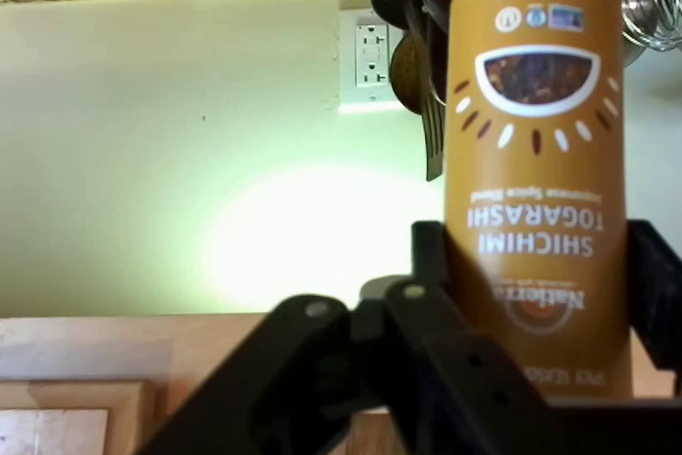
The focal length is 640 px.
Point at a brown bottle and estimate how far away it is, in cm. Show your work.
Location: (537, 163)
Edge pixels: (444, 182), (624, 178)
Apparent span = √((624 − 444)² + (182 − 178)²) = 180 px
Actual span ≈ 4.4 cm
Depth = focal length × actual span ÷ apparent span = 640 × 4.4 ÷ 180 = 15.6 cm
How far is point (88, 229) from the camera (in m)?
0.63
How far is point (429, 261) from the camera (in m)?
0.14
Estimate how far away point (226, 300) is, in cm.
59.9
